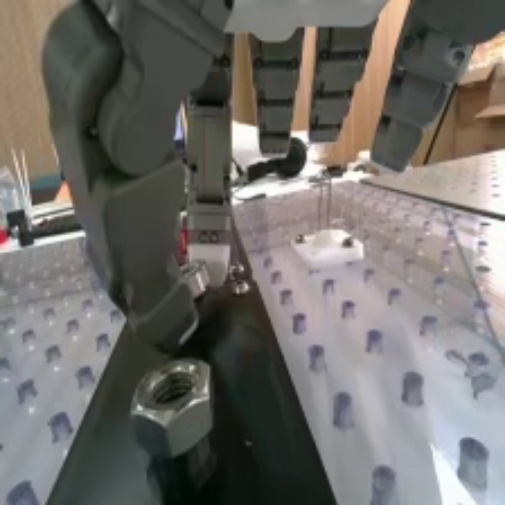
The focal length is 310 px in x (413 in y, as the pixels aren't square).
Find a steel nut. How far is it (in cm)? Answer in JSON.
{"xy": [172, 406], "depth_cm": 7.0}
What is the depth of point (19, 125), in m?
2.348
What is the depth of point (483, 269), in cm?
15.9
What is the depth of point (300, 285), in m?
0.177
